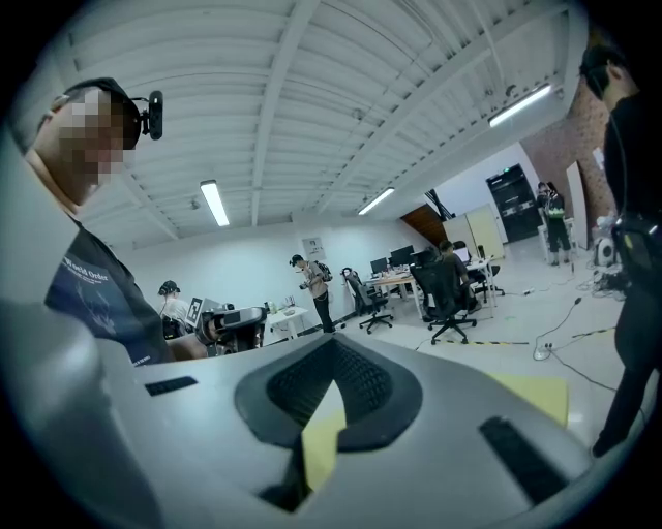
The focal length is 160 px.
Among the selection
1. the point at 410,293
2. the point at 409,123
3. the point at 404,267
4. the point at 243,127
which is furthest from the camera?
the point at 410,293

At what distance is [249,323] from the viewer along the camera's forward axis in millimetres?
236

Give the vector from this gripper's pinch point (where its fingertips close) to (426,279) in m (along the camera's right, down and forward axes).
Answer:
(1.142, 0.172, 1.595)

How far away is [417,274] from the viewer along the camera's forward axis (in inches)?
71.06

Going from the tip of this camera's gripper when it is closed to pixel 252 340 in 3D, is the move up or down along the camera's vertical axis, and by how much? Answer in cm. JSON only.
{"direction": "down", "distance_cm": 8.8}

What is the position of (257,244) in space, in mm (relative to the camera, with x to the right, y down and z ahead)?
(-1711, -376, 3348)

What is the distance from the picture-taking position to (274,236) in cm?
356.2

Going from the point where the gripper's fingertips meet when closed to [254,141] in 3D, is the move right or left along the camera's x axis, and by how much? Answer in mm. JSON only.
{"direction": "left", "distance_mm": 933}

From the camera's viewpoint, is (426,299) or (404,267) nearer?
(426,299)

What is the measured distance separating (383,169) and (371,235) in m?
2.189

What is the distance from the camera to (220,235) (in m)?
3.050

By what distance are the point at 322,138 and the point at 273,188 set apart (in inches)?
48.92

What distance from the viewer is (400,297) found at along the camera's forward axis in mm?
4170

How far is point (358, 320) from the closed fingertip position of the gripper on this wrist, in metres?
3.671

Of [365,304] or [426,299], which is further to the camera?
[365,304]

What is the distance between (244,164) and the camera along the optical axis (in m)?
1.827

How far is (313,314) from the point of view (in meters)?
3.455

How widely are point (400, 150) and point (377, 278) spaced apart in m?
2.820

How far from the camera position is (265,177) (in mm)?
2260

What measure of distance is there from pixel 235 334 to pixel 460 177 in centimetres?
825.7

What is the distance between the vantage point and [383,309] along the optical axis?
360.6 cm

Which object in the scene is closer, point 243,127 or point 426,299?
point 243,127

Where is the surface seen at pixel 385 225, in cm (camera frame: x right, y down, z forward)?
(186.1, -123.0, 523.3)

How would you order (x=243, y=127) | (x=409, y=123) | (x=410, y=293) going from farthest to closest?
(x=410, y=293)
(x=409, y=123)
(x=243, y=127)

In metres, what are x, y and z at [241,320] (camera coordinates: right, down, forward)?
(-0.155, 0.103, 0.236)

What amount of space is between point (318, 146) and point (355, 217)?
2954mm

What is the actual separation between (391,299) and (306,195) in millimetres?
3610
